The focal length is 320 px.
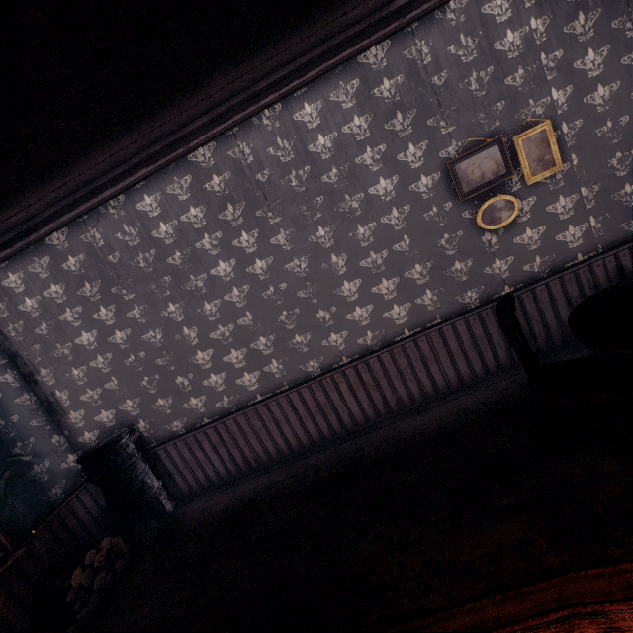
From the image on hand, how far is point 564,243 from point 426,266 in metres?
1.47

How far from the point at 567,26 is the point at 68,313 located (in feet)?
20.1

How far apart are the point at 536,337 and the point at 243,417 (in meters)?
3.64

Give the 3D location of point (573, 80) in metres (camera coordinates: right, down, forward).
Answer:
(2.50, -2.30, 3.08)

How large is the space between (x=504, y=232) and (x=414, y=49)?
204cm

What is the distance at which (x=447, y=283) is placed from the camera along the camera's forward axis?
3.58 metres

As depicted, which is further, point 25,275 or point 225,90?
point 25,275

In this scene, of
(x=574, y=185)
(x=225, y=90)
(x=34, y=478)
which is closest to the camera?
(x=225, y=90)

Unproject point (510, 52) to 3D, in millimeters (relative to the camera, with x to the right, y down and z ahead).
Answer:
(1879, -2549, 3061)

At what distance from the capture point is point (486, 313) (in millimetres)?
3596

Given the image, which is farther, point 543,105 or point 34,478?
point 34,478

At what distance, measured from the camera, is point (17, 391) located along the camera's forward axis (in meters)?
4.01

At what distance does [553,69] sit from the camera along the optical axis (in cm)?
307

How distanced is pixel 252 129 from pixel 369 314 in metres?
2.36

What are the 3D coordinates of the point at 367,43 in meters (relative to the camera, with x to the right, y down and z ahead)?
(0.49, -2.61, 3.03)

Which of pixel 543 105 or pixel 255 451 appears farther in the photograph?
pixel 255 451

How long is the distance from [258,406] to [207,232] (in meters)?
2.20

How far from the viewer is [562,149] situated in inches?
127

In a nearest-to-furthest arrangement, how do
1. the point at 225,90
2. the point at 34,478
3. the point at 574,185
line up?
the point at 225,90 < the point at 574,185 < the point at 34,478

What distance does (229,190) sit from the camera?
11.4 feet

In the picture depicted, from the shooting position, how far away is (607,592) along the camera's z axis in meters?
1.62

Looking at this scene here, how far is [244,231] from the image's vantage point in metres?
3.57

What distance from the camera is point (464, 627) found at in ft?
5.73
